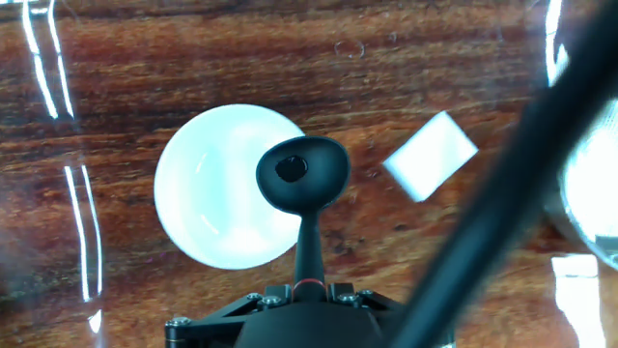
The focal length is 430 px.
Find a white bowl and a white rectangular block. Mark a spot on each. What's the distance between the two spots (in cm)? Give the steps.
White bowl: pixel (224, 225), depth ≈ 55.5 cm
White rectangular block: pixel (438, 150), depth ≈ 57.3 cm
Gap across the image ≈ 29.4 cm
Depth gap = 57.3 − 55.5 = 1.8 cm
Straight-line distance = √(gap across the image² + depth gap²) = √(29.4² + 1.8²) = 29.5 cm
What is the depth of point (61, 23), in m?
0.56
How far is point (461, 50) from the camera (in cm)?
61.4
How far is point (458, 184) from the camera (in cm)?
60.4
